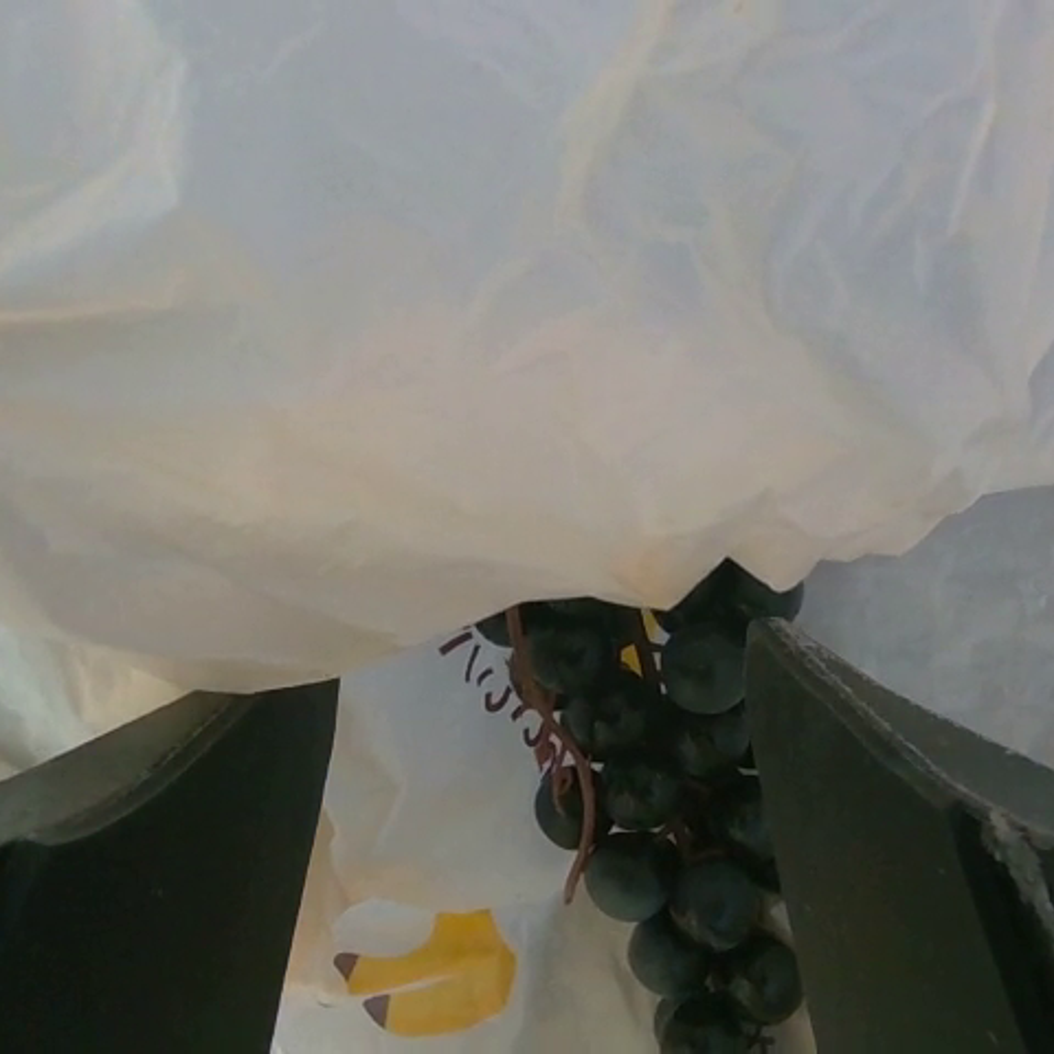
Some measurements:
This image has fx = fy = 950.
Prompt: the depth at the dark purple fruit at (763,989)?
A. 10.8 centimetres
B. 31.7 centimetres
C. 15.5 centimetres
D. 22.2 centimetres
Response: C

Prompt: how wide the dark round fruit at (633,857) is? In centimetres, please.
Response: 1.4 centimetres

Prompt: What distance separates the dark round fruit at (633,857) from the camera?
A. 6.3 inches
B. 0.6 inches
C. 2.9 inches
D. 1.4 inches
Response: A

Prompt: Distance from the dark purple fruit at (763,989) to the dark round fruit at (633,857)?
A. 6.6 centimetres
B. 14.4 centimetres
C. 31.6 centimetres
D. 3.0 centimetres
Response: D

